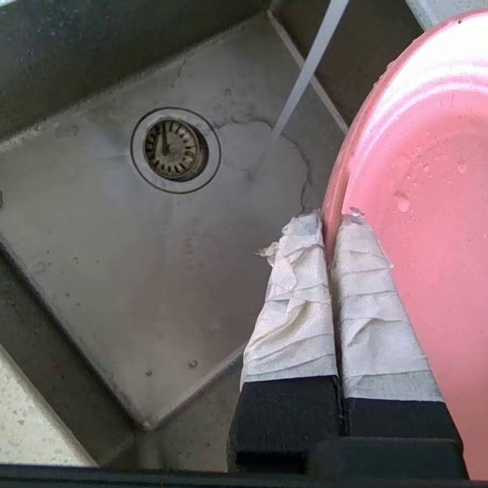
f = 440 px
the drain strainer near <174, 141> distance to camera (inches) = 23.4
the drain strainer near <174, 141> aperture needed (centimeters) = 11.6
